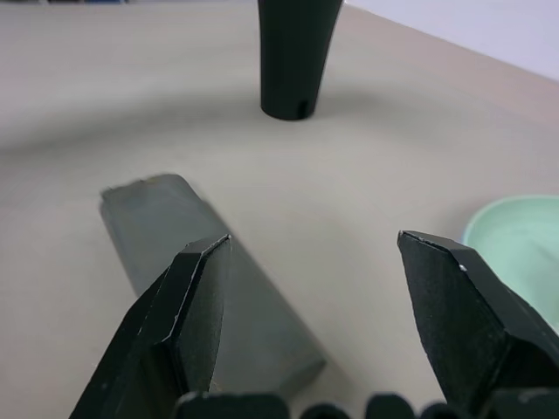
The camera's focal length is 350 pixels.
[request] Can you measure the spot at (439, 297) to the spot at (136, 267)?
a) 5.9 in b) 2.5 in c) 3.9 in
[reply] a) 5.9 in
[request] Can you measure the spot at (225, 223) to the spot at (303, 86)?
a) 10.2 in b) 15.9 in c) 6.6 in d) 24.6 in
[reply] c) 6.6 in
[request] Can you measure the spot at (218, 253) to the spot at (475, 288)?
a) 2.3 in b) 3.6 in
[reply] a) 2.3 in
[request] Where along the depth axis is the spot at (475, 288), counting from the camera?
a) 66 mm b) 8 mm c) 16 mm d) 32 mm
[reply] a) 66 mm
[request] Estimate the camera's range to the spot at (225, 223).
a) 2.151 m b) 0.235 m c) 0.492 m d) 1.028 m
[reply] b) 0.235 m
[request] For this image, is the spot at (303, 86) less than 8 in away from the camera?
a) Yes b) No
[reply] b) No
